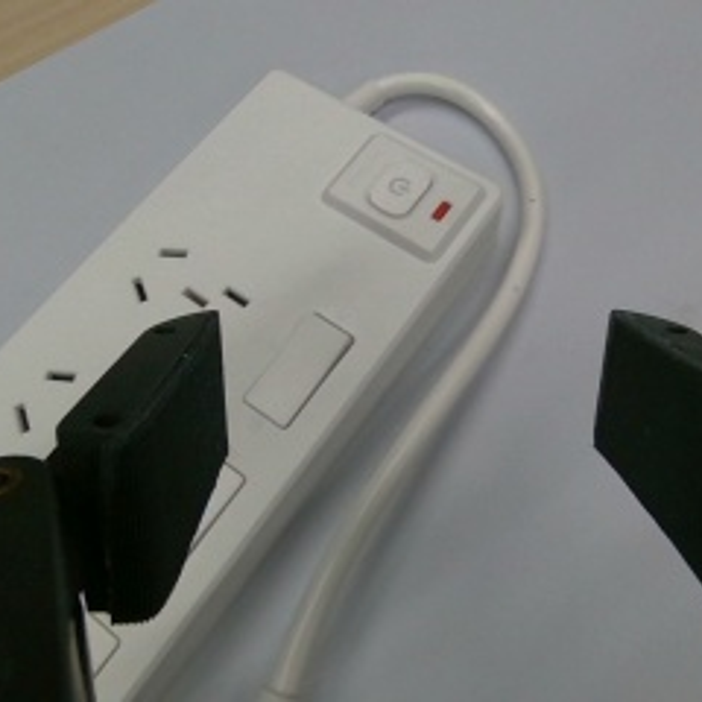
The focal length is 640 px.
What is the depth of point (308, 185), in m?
0.180
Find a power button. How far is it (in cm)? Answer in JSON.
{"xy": [399, 188], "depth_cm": 17.6}
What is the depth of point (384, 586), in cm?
16.3
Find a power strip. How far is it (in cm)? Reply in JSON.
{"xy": [314, 229], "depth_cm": 17.5}
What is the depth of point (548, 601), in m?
0.159
